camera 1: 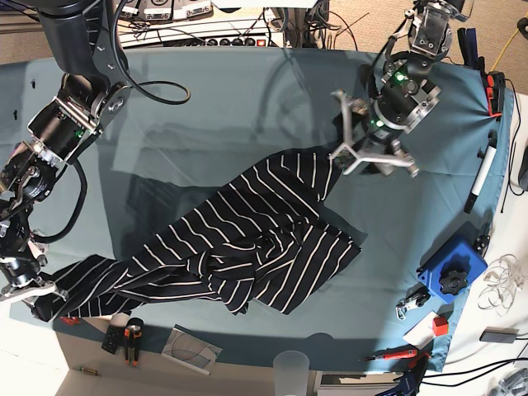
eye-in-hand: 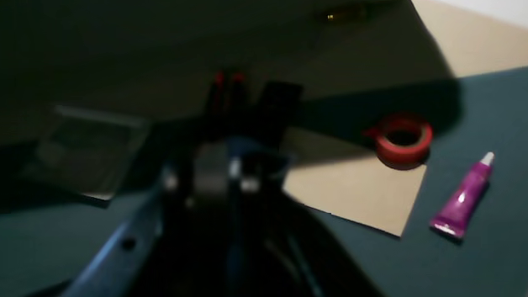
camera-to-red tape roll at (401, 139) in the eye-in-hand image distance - 416 mm
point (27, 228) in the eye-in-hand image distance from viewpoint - 390 mm
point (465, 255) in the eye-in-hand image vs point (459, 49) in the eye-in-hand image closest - Point (465, 255) in the eye-in-hand image
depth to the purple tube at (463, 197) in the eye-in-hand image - 369 mm
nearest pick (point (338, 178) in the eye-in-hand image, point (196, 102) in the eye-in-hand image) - Point (338, 178) in the eye-in-hand image
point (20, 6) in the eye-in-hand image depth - 440 mm
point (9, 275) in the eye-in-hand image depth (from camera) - 361 mm
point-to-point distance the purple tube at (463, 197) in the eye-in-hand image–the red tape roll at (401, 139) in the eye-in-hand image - 74 mm
